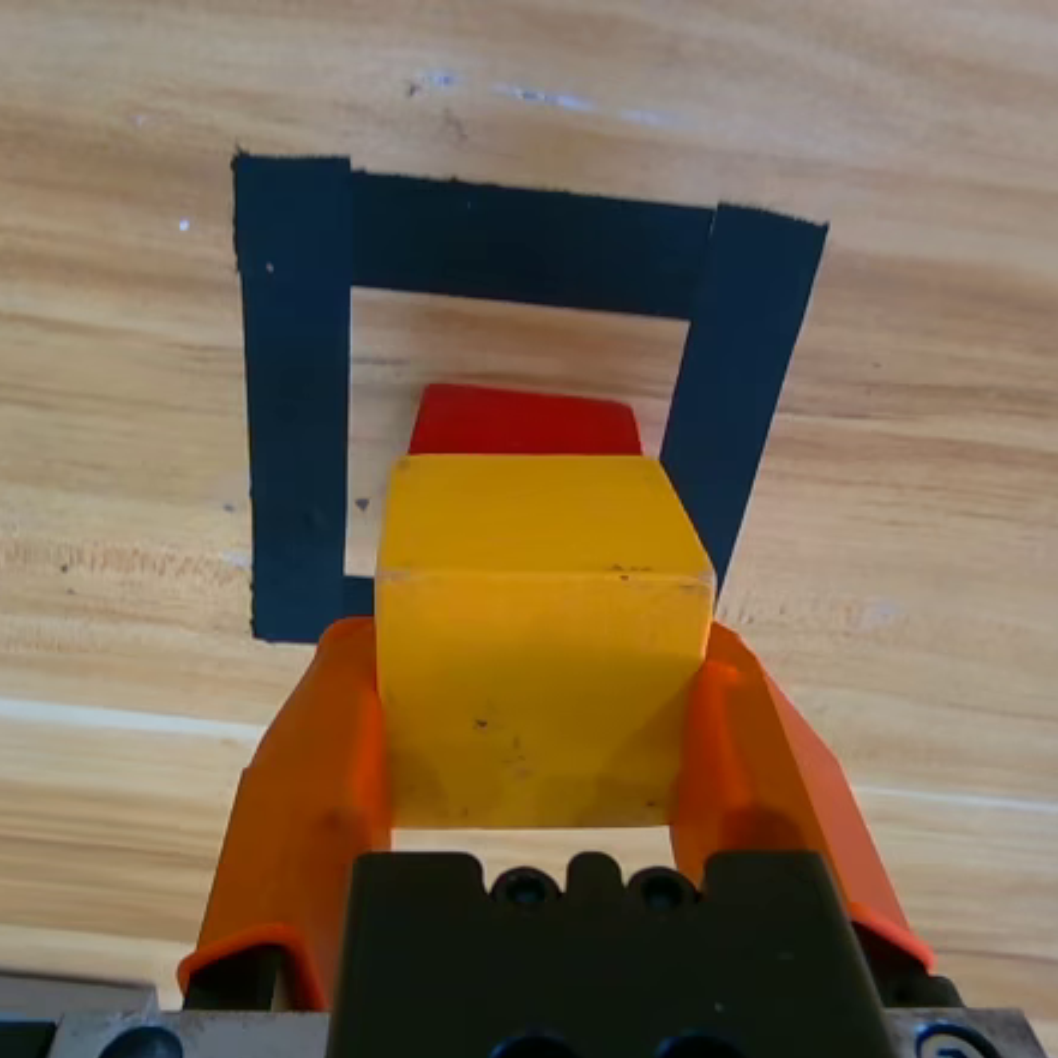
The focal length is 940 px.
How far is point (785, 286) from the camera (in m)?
0.167
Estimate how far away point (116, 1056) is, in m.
0.079
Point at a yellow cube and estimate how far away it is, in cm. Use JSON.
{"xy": [543, 581], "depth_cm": 11.9}
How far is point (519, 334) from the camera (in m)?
0.174
